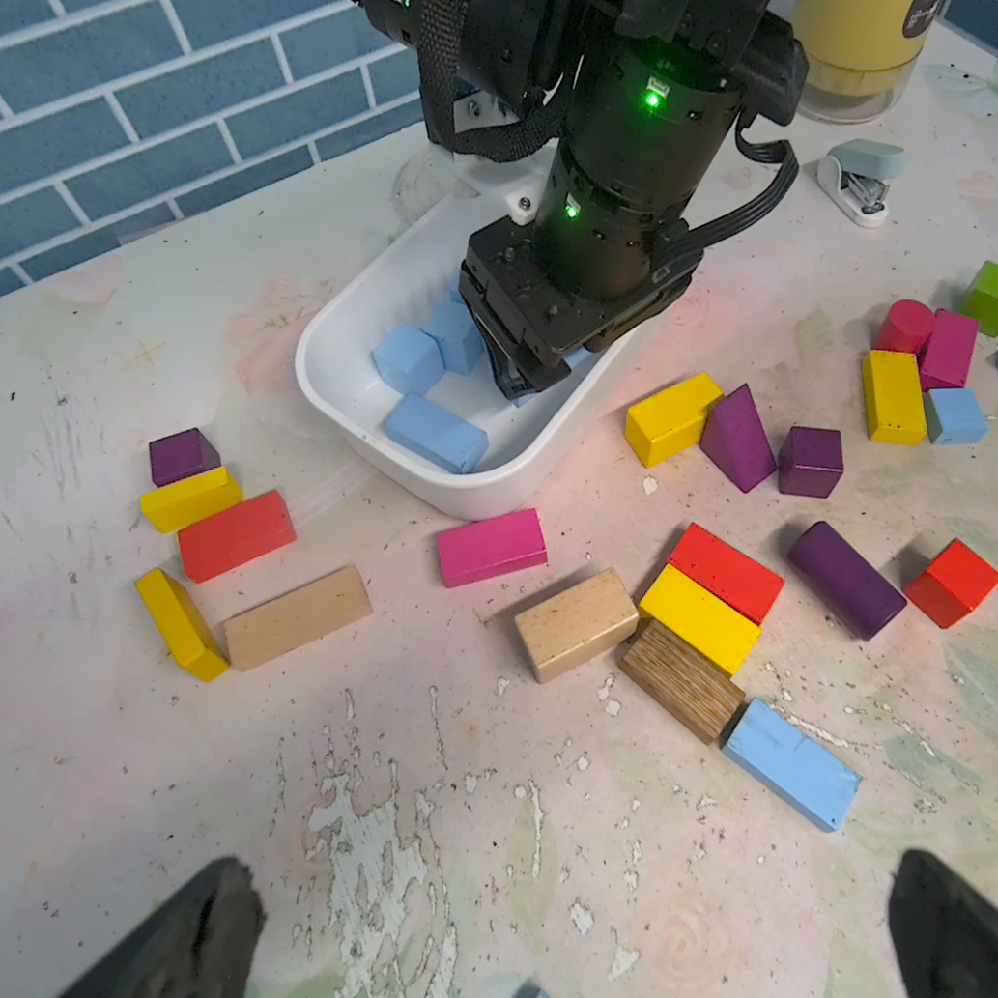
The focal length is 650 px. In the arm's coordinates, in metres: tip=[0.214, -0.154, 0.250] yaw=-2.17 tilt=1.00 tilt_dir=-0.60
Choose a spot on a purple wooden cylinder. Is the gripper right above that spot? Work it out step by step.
Purple wooden cylinder: pixel (824, 558)
Where the gripper would land: (568, 888)
Gap right in the picture ≈ 0.137 m
Gap up in the picture ≈ 0.143 m
Picture right, in the arm's axes = (cos(yaw), sin(yaw)) = (cos(-2.17), sin(-2.17)) = (-0.564, -0.826)
Picture up, in the arm's axes = (-sin(yaw), cos(yaw)) = (0.826, -0.564)
Move = gap right × picture right + gap up × picture up = 0.137 × (-0.564, -0.826) + 0.143 × (0.826, -0.564) = (0.041, -0.194) m
Target = tip + move = (0.214, -0.154) + (0.041, -0.194) = (0.255, -0.348) m
Distance to move = √(0.041² + (-0.194)²) = 0.198 m
Lined up (within 0.02 m)? 0.198 ≥ 0.02, so no
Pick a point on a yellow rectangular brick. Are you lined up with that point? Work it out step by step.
Yellow rectangular brick: pixel (193, 498)
Where the gripper would land: (568, 888)
Gap right in the picture ≈ -0.218 m
Gap up in the picture ≈ 0.185 m
Picture right, in the arm's axes = (cos(yaw), sin(yaw)) = (cos(-2.17), sin(-2.17)) = (-0.564, -0.826)
Picture up, in the arm's axes = (-sin(yaw), cos(yaw)) = (0.826, -0.564)
Move = gap right × picture right + gap up × picture up = -0.218 × (-0.564, -0.826) + 0.185 × (0.826, -0.564) = (0.276, 0.076) m
Target = tip + move = (0.214, -0.154) + (0.276, 0.076) = (0.490, -0.078) m
Distance to move = √(0.276² + 0.076²) = 0.286 m
Lined up (within 0.02 m)? 0.286 ≥ 0.02, so no
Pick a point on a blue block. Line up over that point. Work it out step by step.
Blue block: pixel (812, 780)
Where the gripper would land: (568, 888)
Gap right in the picture ≈ 0.116 m
Gap up in the picture ≈ 0.042 m
Picture right, in the arm's axes = (cos(yaw), sin(yaw)) = (cos(-2.17), sin(-2.17)) = (-0.564, -0.826)
Picture up, in the arm's axes = (-sin(yaw), cos(yaw)) = (0.826, -0.564)
Move = gap right × picture right + gap up × picture up = 0.116 × (-0.564, -0.826) + 0.042 × (0.826, -0.564) = (-0.031, -0.120) m
Target = tip + move = (0.214, -0.154) + (-0.031, -0.120) = (0.183, -0.274) m
Distance to move = √((-0.031)² + (-0.120)²) = 0.124 m
Lined up to begin with (within 0.02 m)? 0.124 ≥ 0.02, so no
